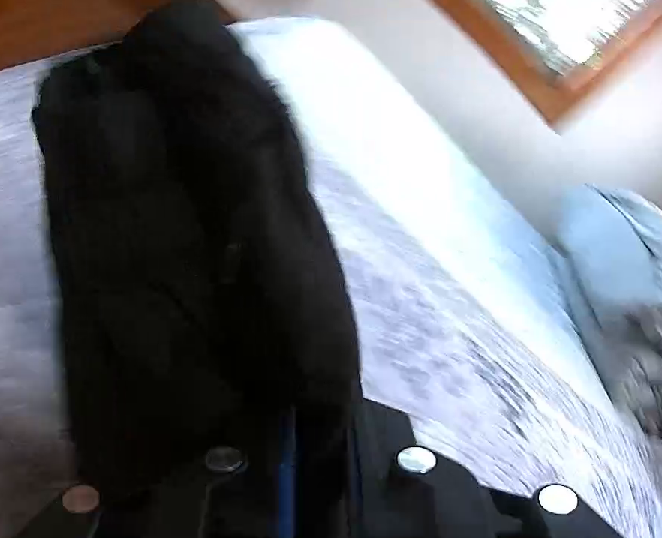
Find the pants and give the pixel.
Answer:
[181, 233]

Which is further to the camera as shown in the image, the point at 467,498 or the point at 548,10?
the point at 548,10

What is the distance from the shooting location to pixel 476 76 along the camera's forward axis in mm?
1799

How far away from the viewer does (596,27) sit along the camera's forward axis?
158.9cm

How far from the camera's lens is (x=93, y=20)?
1444mm

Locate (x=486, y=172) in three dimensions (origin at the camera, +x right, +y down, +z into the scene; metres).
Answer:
(0.706, -0.432, 1.980)

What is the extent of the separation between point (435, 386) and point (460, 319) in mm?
199

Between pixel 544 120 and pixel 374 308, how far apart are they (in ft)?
5.77

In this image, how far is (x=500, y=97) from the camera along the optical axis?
181.9cm

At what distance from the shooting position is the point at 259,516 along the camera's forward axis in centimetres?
6.4

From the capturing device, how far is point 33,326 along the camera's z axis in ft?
0.71

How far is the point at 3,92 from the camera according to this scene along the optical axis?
0.30m

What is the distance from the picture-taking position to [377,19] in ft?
5.75

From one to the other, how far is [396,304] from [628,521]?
669 mm

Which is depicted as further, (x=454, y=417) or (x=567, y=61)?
(x=567, y=61)

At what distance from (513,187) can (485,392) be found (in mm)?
1634

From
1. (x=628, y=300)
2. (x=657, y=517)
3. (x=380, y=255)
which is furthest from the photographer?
(x=628, y=300)

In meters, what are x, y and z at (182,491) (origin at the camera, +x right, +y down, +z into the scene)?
(-0.024, 0.036, 0.066)
